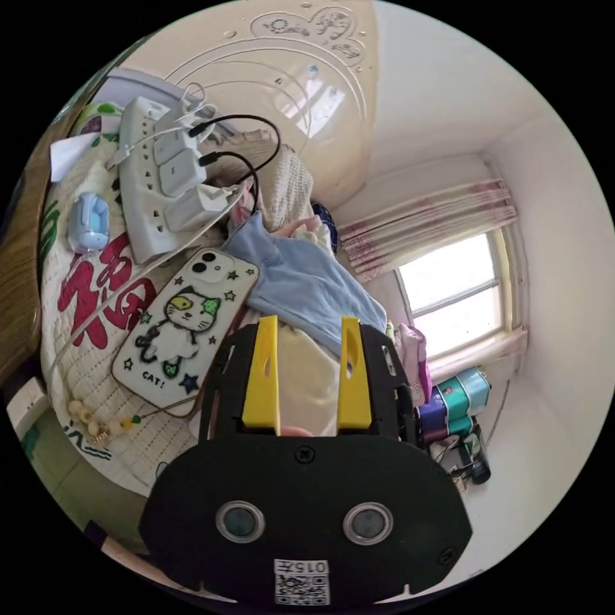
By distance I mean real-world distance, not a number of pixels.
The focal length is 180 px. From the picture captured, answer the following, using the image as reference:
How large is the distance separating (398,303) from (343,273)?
217.4 centimetres

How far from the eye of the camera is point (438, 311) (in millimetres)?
2352

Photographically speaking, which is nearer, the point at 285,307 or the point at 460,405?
the point at 285,307

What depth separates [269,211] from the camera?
36.0cm

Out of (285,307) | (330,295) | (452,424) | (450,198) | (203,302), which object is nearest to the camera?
(203,302)

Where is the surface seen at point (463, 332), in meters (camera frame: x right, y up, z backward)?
(2.553, -0.318, -2.316)

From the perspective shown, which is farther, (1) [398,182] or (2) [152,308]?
(1) [398,182]

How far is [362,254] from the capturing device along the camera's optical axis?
78.20 inches

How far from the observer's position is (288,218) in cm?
50.7

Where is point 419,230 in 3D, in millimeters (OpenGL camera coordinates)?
(1297, 962, -1742)

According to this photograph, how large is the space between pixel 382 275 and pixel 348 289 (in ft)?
6.657

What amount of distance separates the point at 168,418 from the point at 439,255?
2910 millimetres

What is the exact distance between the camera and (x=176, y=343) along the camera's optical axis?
0.153 meters

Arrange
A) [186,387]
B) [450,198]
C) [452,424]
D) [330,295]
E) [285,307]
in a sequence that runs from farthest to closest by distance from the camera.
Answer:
[452,424] → [450,198] → [330,295] → [285,307] → [186,387]

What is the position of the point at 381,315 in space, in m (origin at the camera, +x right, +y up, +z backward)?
(0.193, -0.007, -0.456)

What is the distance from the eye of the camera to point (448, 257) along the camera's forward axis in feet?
6.682

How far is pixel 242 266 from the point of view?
0.249 metres

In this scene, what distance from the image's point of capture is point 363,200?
186.6 centimetres

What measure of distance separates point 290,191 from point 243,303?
0.444 meters

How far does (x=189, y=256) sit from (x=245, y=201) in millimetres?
132

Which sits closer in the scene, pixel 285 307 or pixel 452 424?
pixel 285 307

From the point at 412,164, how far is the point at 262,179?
238.2 centimetres

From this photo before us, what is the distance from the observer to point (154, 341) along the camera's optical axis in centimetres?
14.2
